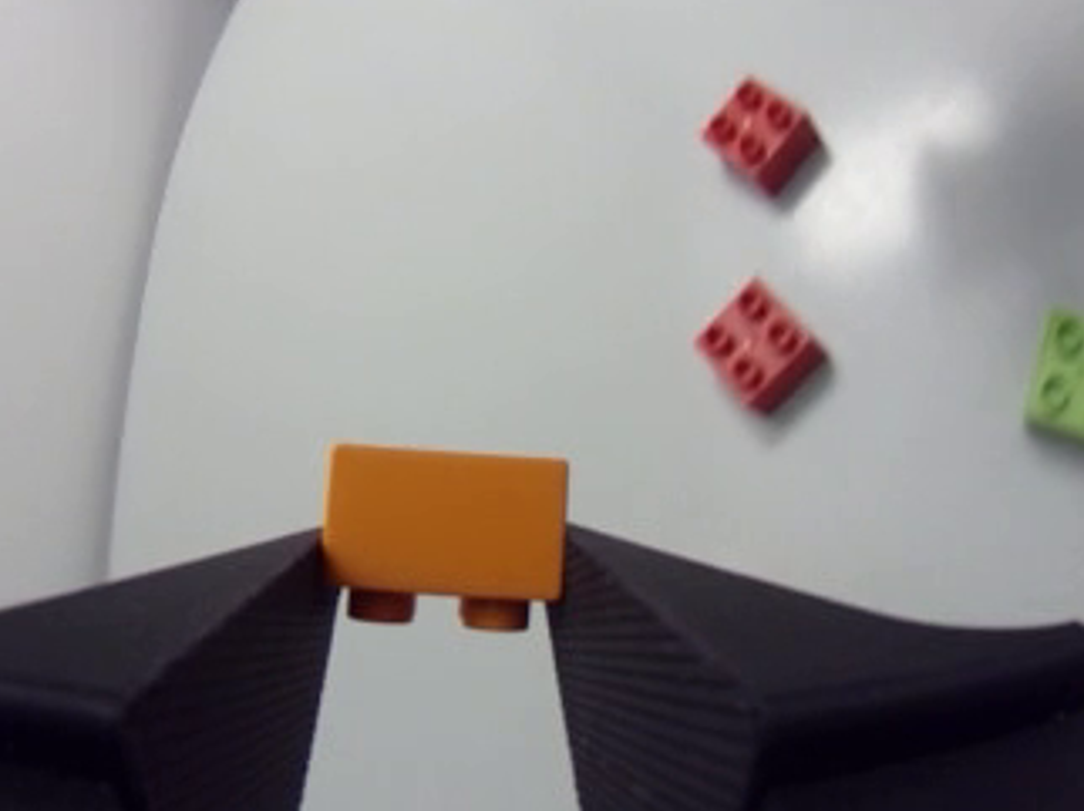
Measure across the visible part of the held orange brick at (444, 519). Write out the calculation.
Actual size ≈ 1.9 cm
Edges: (439, 594), (449, 453)
Apparent size = √((449 - 439)² + (594 - 453)²) = 141 px
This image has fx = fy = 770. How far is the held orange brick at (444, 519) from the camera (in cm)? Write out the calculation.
Distance = focal length × actual size / apparent size = 770 × 1.9 / 141 = 10.4 cm
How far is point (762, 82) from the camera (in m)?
0.251
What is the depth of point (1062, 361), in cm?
15.6
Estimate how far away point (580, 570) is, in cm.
9.0
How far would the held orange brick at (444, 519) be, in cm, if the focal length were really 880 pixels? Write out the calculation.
Distance = focal length × actual size / apparent size = 880 × 1.9 / 141 = 11.9 cm
